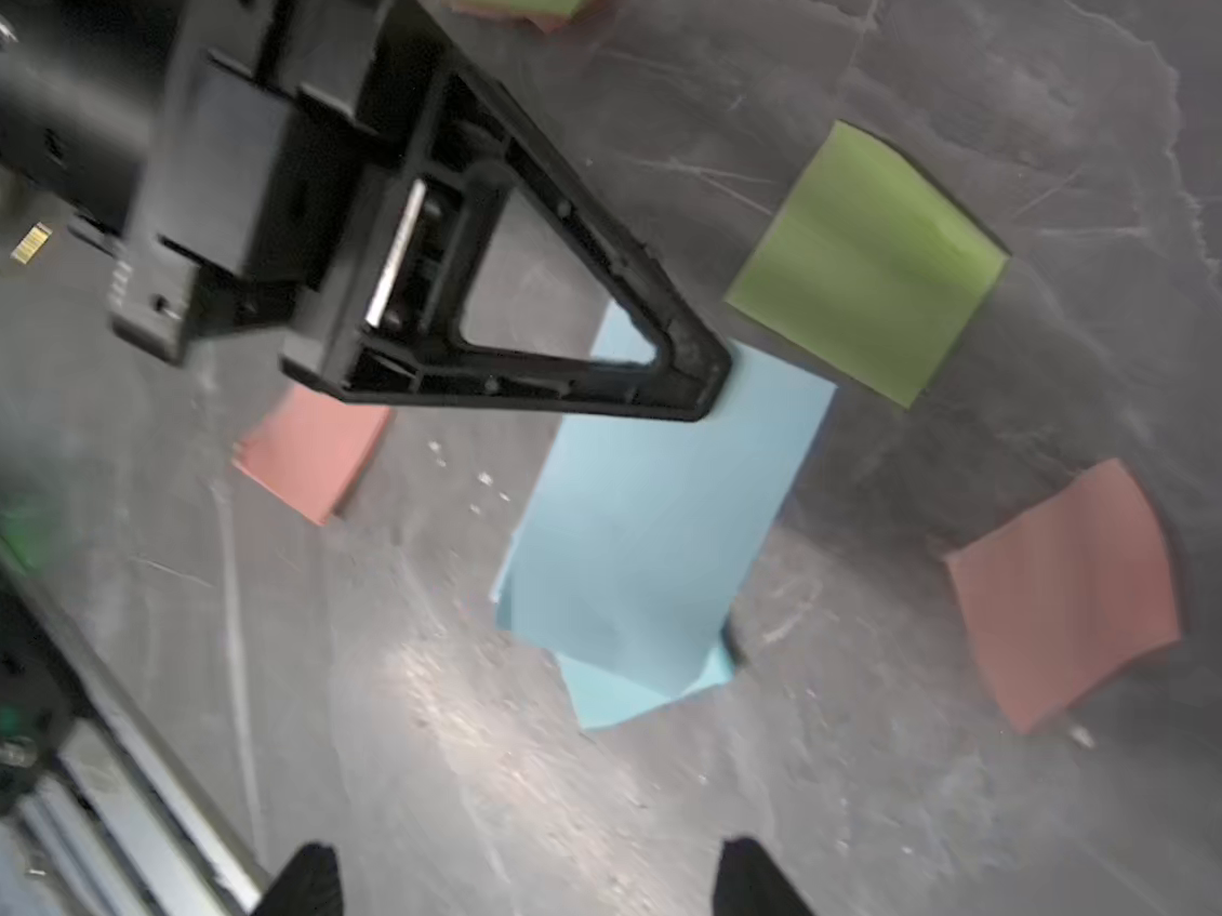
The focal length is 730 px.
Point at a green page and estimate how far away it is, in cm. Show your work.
Pixel: (868, 274)
Edge pixels: (782, 207), (965, 325)
Size in the image = √((965 − 782)² + (325 − 207)²) = 218 px
True size ≈ 7.3 cm
Distance = focal length × true size / size in the image = 730 × 7.3 / 218 = 24.4 cm
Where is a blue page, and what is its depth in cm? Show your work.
Pixel: (652, 507)
Edge pixels: (551, 451), (758, 549)
Size in the image = √((758 − 551)² + (549 − 451)²) = 229 px
True size ≈ 4.9 cm
Distance = focal length × true size / size in the image = 730 × 4.9 / 229 = 15.6 cm
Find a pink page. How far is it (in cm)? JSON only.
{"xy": [1063, 584], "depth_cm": 22.4}
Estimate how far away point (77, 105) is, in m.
0.132
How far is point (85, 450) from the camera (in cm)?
38.8
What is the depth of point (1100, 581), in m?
0.221
